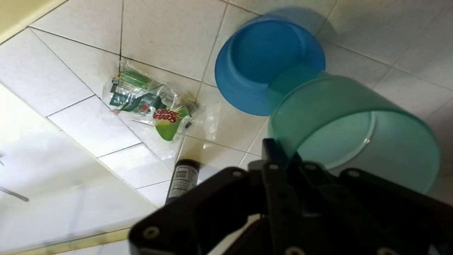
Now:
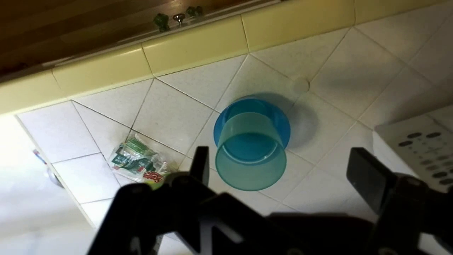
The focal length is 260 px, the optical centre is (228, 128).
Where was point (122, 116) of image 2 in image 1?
[102, 39]
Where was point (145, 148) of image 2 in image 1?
[147, 80]
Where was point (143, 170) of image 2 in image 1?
[151, 109]
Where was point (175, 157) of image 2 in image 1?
[188, 87]
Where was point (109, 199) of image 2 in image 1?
[126, 149]
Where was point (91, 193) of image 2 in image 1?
[103, 144]
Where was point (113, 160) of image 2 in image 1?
[111, 103]
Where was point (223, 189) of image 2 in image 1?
[259, 119]
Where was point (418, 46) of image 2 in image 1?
out of view
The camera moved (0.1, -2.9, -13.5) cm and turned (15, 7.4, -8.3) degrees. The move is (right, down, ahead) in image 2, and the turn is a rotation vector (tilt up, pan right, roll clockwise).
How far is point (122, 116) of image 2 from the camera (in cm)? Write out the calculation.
In image 1: (102, 39)
Lens distortion: small
Corrected for the turn = (102, 39) rotated by (-15, -7.4, 8.3) degrees = (77, 87)
Disparity in x = 77 − 122 = -45 px
Pixels from centre = 77 − 228 = -151 px
Depth = (focal length × move right − pixels from centre × move ahead) / disparity = (260 × 0.1 − (-151) × (-13.5)) / (-45) = (26 − 2038.5) / (-45) = -2012.5 / (-45) = 44.7 cm
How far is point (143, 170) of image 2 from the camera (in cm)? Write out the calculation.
In image 1: (151, 109)
Lens distortion: small
Corrected for the turn = (151, 109) rotated by (-15, -7.4, 8.3) degrees = (111, 164)
Disparity in x = 111 − 143 = -32 px
Pixels from centre = 111 − 228 = -117 px
Depth = (focal length × move right − pixels from centre × move ahead) / disparity = (260 × 0.1 − (-117) × (-13.5)) / (-32) = (26 − 1579.5) / (-32) = -1553.5 / (-32) = 48.5 cm
